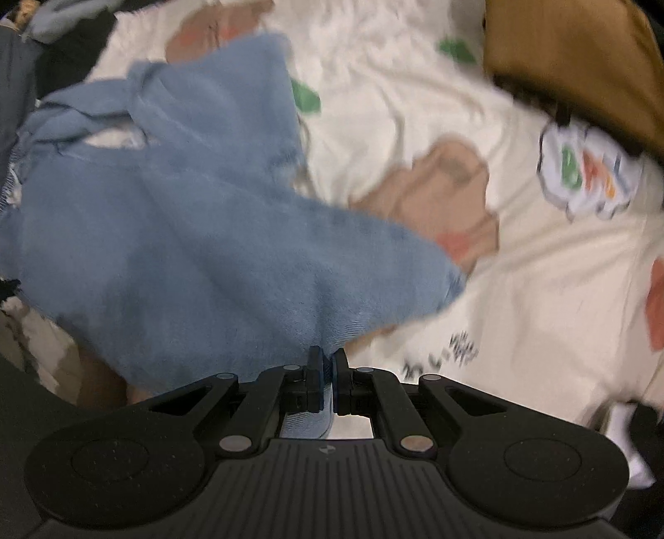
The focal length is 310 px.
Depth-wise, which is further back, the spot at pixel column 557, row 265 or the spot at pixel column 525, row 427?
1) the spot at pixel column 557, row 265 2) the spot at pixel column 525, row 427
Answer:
1
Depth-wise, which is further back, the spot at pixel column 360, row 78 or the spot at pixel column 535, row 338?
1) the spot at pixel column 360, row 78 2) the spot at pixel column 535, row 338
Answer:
1
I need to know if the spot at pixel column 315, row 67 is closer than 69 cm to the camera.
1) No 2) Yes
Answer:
2
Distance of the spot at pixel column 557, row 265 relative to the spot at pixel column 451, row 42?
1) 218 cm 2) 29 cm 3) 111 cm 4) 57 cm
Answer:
2
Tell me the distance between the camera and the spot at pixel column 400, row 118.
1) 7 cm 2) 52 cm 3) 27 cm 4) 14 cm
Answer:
3
